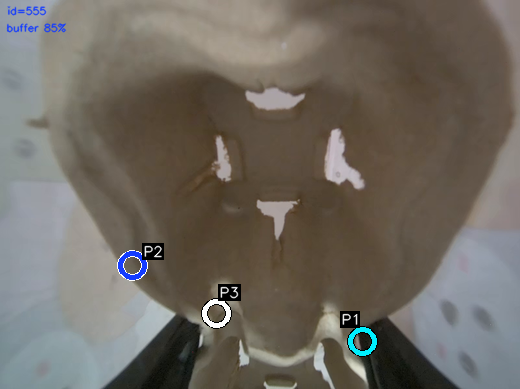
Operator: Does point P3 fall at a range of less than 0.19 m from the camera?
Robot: Yes.
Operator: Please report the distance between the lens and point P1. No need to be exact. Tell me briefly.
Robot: 0.08 m.
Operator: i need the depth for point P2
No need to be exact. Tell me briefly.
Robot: Maybe 0.08 m.
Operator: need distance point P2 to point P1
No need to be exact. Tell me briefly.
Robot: approx 0.08 m
